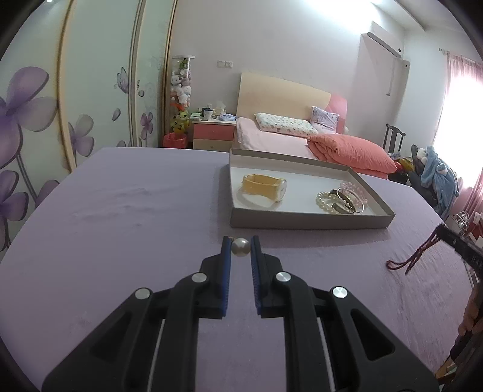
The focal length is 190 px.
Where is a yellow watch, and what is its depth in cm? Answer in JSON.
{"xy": [272, 188], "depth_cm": 28.6}
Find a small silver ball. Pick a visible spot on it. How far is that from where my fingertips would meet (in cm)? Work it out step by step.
Where the fingertips would meet: pixel (240, 245), depth ≈ 13.1 cm
Small silver ball: pixel (240, 247), depth ≈ 12.5 cm
Ahead = object depth - fingertip depth = 12.5 - 13.1 = -0.6 cm
Right of the fingertips ≈ 0.0 cm
Down from the fingertips ≈ 0.0 cm
Total distance = √(ahead² + right² + down²) = √((-0.6)² + 0.0² + 0.0²) = 0.6 cm
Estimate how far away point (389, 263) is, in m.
0.218
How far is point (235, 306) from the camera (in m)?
0.161
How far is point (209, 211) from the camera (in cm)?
27.3
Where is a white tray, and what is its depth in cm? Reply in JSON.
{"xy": [307, 177], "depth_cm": 41.0}
